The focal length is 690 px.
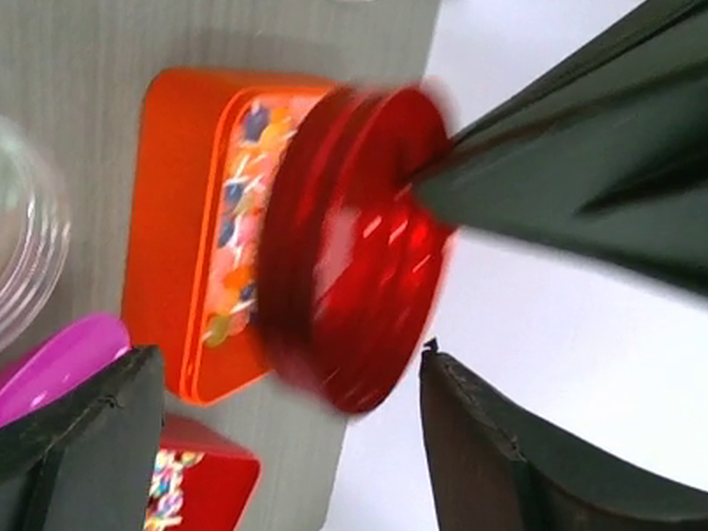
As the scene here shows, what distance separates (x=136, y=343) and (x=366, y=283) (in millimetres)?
282

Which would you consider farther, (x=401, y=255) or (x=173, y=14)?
(x=173, y=14)

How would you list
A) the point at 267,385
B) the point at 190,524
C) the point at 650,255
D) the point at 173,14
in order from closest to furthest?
the point at 650,255 → the point at 173,14 → the point at 190,524 → the point at 267,385

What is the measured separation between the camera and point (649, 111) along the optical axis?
11.9 centimetres

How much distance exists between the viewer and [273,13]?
0.422m

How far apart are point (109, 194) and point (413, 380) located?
45.7 centimetres

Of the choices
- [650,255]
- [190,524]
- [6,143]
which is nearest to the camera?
[650,255]

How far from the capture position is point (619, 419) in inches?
25.33

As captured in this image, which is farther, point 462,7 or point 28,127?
point 462,7

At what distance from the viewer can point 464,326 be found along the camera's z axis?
69.4 cm

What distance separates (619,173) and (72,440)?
0.342ft

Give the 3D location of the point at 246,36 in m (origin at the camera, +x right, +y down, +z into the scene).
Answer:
(-0.064, -0.136, 0.408)

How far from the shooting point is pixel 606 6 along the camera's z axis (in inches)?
22.33

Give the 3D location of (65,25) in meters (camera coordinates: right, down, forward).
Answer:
(-0.127, -0.106, 0.296)

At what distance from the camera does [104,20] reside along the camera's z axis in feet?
1.031

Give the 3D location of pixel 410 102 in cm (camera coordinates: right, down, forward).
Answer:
(1.0, -3.1, 13.1)

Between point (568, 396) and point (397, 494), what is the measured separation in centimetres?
24.1

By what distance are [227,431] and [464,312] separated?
26.8 centimetres

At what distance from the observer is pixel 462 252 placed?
0.675 metres

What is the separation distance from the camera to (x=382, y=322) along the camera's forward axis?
14.7cm

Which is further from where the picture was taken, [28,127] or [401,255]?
[28,127]

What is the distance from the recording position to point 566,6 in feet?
1.906

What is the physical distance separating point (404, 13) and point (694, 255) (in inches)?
19.01
